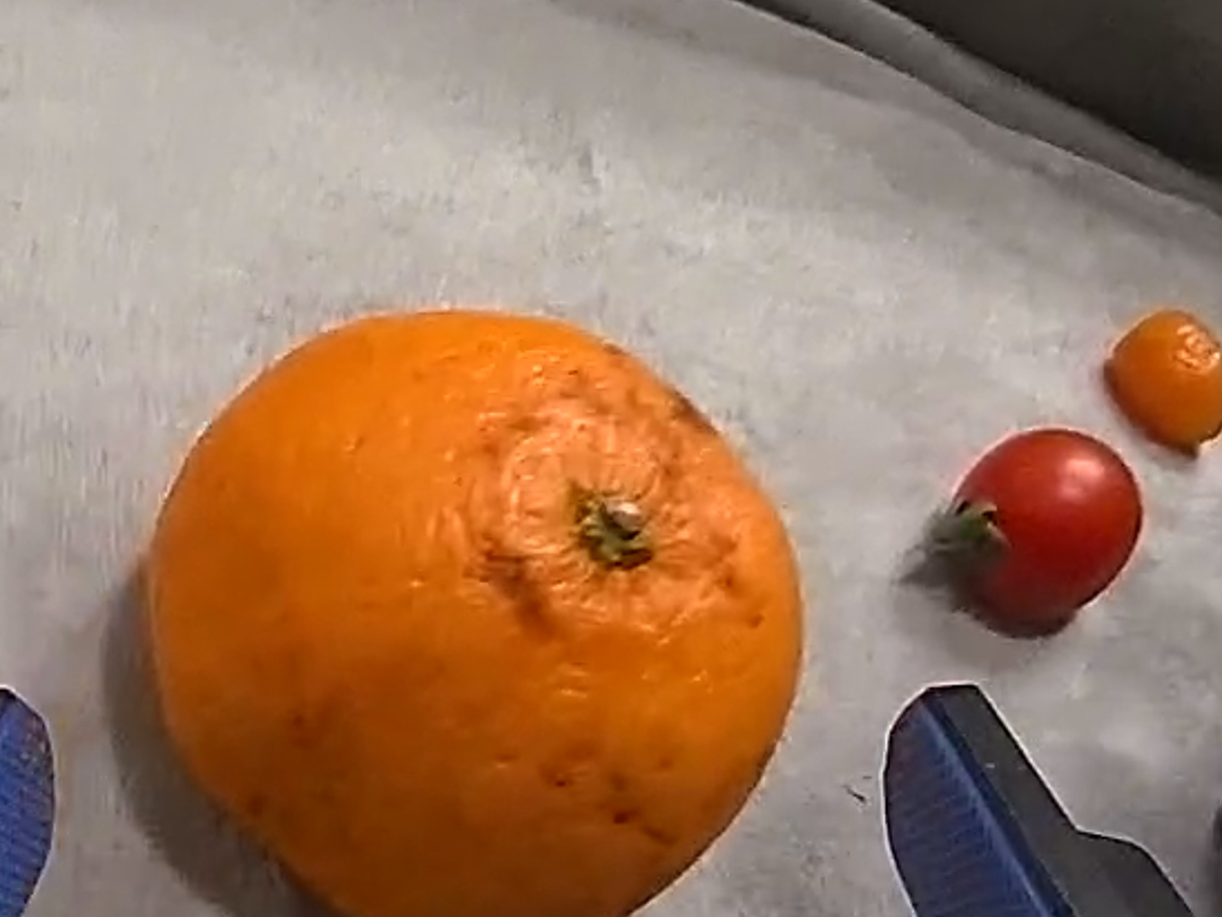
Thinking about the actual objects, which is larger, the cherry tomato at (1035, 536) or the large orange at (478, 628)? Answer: large orange
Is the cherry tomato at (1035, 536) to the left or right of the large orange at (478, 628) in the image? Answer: right
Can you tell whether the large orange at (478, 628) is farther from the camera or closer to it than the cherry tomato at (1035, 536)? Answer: closer
